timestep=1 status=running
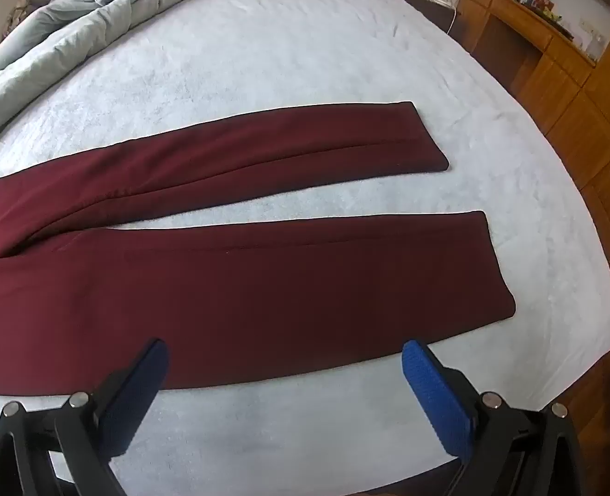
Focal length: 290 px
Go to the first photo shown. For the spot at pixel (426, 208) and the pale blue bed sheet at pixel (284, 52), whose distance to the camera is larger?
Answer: pale blue bed sheet at pixel (284, 52)
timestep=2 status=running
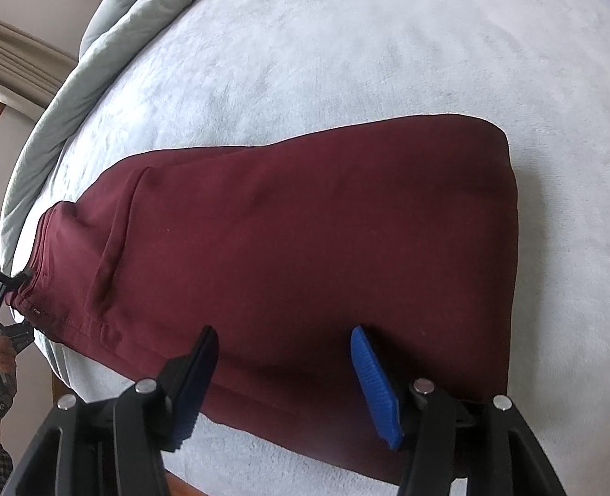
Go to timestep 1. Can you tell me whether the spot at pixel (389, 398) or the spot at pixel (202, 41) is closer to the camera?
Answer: spot at pixel (389, 398)
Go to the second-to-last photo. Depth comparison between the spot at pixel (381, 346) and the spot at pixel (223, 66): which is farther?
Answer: spot at pixel (223, 66)
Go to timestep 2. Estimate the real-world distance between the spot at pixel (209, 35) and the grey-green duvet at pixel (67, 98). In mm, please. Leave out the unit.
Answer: 447
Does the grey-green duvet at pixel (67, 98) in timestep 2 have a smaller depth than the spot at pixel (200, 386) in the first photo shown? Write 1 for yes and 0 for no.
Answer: 0
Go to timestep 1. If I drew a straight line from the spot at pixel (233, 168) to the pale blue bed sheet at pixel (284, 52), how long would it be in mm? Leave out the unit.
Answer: 364
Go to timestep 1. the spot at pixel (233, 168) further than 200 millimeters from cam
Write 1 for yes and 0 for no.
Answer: 1
